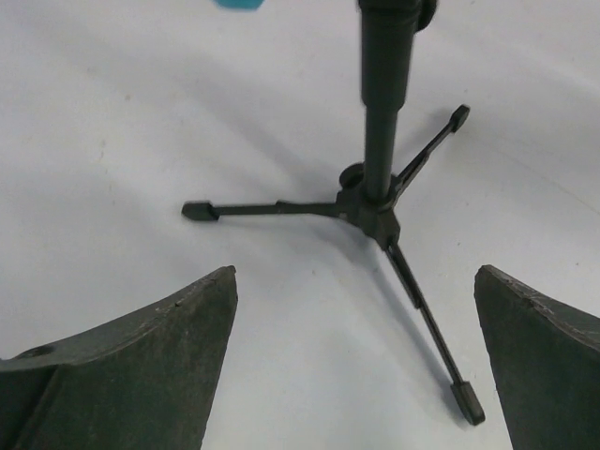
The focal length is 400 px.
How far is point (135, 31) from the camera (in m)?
0.36
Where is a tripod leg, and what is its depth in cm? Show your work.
Location: (469, 403)
Opposite edges: (389, 245), (478, 423)
Size in pixels = √((478 − 389)² + (423 − 245)²) = 199 px
True size ≈ 10.2 cm
Distance from the camera = focal length × true size / size in pixels = 400 × 10.2 / 199 = 20.5 cm
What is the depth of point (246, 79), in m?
0.33
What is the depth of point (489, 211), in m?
0.27
